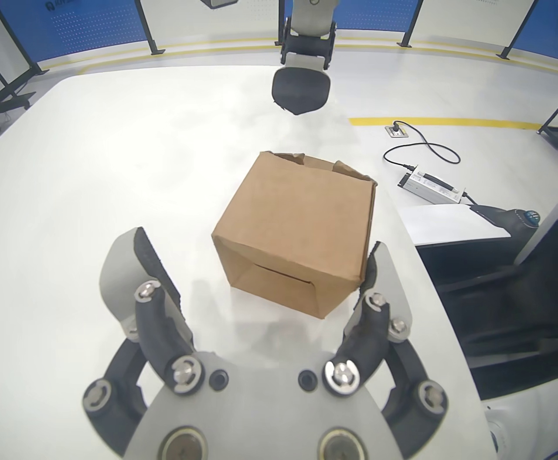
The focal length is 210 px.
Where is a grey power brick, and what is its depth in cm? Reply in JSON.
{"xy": [428, 186], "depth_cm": 96.6}
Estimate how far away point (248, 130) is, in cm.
31.0
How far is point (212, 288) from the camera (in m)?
0.179
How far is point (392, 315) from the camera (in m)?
0.080
